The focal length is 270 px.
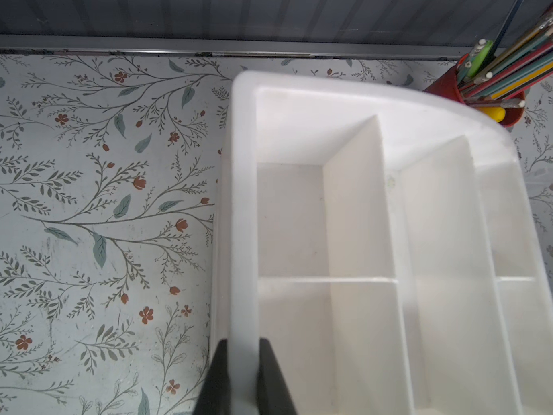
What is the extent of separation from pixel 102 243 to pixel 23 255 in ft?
0.278

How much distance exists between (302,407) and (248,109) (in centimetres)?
16.2

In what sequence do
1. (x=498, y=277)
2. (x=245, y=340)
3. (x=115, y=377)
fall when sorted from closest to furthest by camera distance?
(x=245, y=340) → (x=498, y=277) → (x=115, y=377)

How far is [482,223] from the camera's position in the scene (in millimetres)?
160

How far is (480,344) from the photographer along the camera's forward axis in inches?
6.29

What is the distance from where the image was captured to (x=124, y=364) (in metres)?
0.285

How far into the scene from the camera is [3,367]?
25.1 centimetres

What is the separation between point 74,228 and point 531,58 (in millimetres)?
536

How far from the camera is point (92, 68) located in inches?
13.12

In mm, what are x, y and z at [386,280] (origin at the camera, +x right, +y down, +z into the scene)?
(51, 33, 139)

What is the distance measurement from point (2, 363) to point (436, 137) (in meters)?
0.432

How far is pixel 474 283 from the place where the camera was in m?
0.162

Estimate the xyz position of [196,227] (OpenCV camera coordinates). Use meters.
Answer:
(-0.104, 0.024, 0.335)

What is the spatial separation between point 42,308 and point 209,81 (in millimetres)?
338

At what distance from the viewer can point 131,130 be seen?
1.095ft

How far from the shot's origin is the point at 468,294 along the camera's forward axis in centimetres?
16.5

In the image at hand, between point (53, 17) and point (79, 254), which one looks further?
point (53, 17)

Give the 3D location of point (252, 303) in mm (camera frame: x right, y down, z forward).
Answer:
(-8, 28, 86)

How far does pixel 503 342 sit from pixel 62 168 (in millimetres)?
418

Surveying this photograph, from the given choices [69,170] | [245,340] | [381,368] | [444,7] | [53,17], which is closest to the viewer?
[245,340]

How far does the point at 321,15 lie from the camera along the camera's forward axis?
1.380 ft

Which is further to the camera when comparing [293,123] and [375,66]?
[375,66]

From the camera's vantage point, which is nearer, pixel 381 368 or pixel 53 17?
pixel 381 368
